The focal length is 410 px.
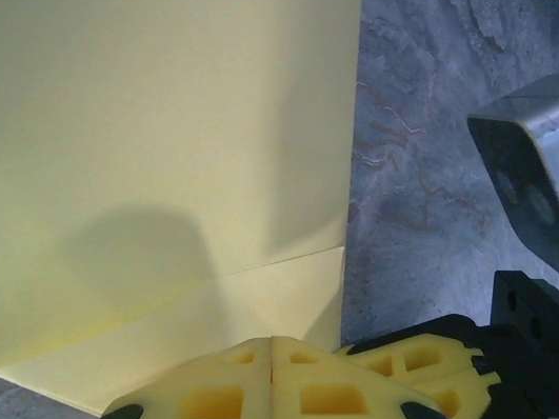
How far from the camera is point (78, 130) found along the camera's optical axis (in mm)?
80

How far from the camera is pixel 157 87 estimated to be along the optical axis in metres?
0.090

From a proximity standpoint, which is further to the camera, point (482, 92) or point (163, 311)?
point (482, 92)

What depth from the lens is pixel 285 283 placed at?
0.400ft

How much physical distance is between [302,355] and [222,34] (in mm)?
75

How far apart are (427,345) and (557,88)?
0.074 metres

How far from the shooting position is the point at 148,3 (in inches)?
3.39

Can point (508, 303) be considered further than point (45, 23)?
Yes

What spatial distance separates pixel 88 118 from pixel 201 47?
0.103 ft

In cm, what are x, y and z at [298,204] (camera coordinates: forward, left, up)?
(12.1, -0.5, 0.1)

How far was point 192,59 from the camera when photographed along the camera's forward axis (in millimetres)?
94

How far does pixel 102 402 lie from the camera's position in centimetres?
9.0

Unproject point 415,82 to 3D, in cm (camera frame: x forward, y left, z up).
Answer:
(15.2, -4.9, 4.6)

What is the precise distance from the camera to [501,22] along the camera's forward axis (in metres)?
0.190

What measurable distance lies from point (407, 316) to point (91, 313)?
0.124m

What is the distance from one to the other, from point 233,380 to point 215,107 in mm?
62

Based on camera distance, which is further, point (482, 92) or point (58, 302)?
point (482, 92)

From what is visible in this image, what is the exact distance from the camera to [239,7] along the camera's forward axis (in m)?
0.101

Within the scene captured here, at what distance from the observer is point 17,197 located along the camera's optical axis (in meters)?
0.075

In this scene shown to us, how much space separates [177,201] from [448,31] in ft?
0.429

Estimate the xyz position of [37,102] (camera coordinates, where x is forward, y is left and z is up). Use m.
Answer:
(0.075, 0.045, 0.020)

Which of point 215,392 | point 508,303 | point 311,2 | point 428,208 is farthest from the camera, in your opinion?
point 428,208

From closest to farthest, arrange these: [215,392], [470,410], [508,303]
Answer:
[215,392]
[470,410]
[508,303]
